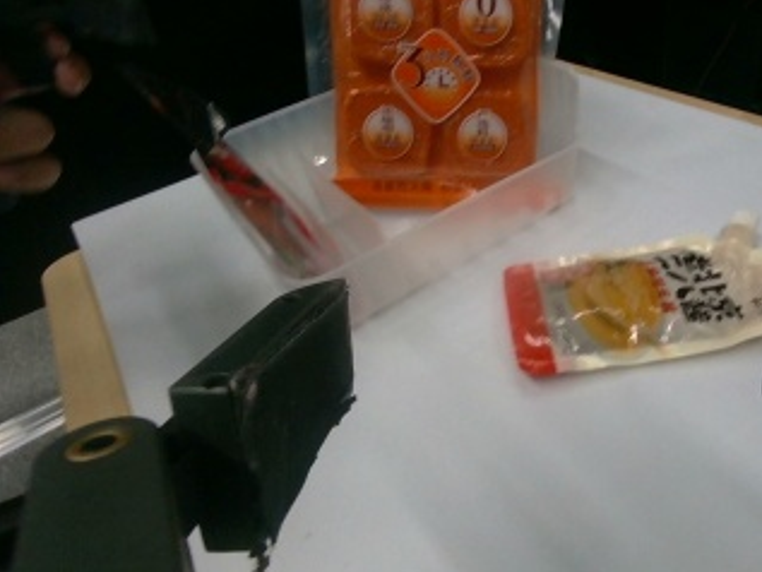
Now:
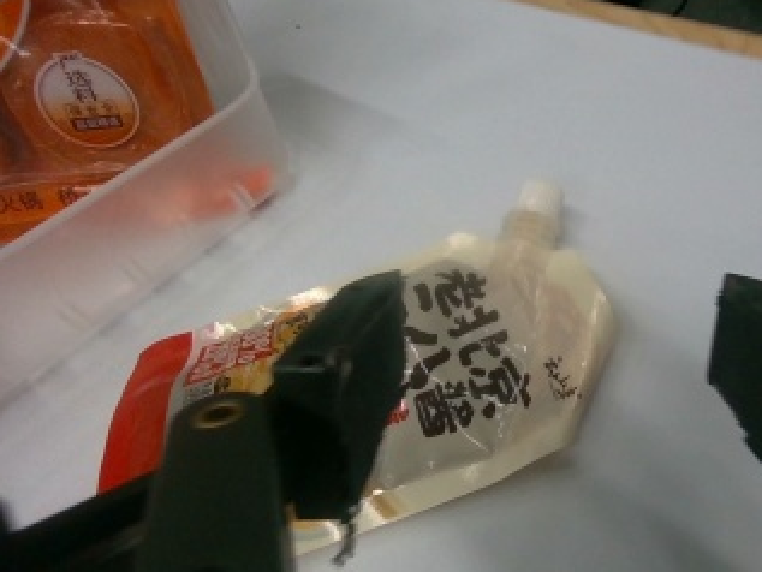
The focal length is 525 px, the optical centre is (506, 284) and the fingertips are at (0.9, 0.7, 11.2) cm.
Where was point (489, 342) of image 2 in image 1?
[716, 288]
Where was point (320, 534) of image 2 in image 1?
[636, 358]
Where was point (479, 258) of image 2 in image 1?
[705, 247]
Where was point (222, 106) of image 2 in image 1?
[558, 149]
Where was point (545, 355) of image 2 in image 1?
[751, 296]
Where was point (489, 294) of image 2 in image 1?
[714, 265]
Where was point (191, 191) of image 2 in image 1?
[531, 193]
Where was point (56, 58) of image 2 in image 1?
[478, 111]
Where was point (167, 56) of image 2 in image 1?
[527, 118]
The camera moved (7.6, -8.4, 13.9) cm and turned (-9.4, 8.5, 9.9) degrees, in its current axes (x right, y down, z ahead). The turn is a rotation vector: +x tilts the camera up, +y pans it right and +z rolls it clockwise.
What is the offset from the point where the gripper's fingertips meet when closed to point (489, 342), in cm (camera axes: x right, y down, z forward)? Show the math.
Match in image 1: (716, 288)
Lens distortion: small
Without the rotation = (716, 288) rotated by (9.4, -8.5, -9.9) degrees = (623, 174)
Parallax in y = 174 − 342 = -168 px
Pixels from centre = 174 − 284 = -110 px
Depth = (focal length × move down − pixels from centre × move ahead) / parallax = (525 × (-8.4) − (-110) × 13.9) / (-168) = (-4410 − (-1529)) / (-168) = -2881 / (-168) = 17.1 cm
Right of the camera = (x − centre x) × depth / focal length = (489 − 506) × 17.1 / 525 = -0.6 cm
Down from the camera = (y − centre y) × depth / focal length = (342 − 284) × 17.1 / 525 = 1.9 cm
From the fingertips = (right, down, depth) − fingertips = (-0.6, 1.9, 17.1) − (0.9, 0.7, 11.2) = (-1.5, 1.2, 5.9) cm
Would the fingertips close on that exact spot? no
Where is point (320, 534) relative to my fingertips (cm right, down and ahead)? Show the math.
Match in image 1: (636, 358)
Lens distortion: small
Without the rotation = (636, 358) rotated by (9.4, -8.5, -9.9) degrees = (558, 255)
Parallax in y = 255 − 534 = -279 px
Pixels from centre = 255 − 284 = -29 px
Depth = (focal length × move down − pixels from centre × move ahead) / parallax = (525 × (-8.4) − (-29) × 13.9) / (-279) = (-4410 − (-403.1)) / (-279) = -4006.9 / (-279) = 14.4 cm
Right of the camera = (x − centre x) × depth / focal length = (320 − 506) × 14.4 / 525 = -5.1 cm
Down from the camera = (y − centre y) × depth / focal length = (534 − 284) × 14.4 / 525 = 6.9 cm
From the fingertips = (right, down, depth) − fingertips = (-5.1, 6.9, 14.4) − (0.9, 0.7, 11.2) = (-6.0, 6.2, 3.2) cm
Would the fingertips close on that exact spot? no
